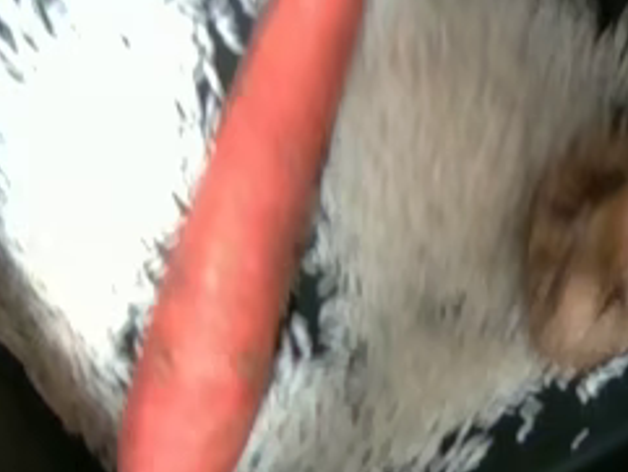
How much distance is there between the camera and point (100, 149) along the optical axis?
190 mm

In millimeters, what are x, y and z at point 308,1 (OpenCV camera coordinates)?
(0, -47, 174)

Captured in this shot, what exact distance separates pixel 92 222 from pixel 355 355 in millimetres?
72

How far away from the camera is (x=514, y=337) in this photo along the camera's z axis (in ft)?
0.742

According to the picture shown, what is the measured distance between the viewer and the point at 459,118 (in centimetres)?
20.1

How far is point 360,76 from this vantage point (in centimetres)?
19.3

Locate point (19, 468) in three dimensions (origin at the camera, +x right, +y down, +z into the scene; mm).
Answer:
(-60, 48, 188)

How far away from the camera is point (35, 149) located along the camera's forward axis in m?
0.188

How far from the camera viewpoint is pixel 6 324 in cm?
19.8

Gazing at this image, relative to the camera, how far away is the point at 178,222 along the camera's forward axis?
198 millimetres

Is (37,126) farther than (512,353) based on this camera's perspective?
No

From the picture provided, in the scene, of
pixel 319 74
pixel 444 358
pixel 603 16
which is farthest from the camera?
pixel 444 358

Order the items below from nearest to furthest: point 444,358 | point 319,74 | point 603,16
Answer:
point 319,74 < point 603,16 < point 444,358

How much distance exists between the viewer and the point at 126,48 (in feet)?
0.604

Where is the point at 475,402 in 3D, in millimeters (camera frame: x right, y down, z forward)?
(45, 46, 230)

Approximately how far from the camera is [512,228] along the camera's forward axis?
0.704 feet

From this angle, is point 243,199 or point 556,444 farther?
point 556,444

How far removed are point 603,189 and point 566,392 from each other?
68mm

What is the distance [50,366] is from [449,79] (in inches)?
4.42

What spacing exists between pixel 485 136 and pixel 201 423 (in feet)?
0.306

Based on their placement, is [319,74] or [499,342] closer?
[319,74]

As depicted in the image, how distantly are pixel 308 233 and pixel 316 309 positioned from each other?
2.0 cm
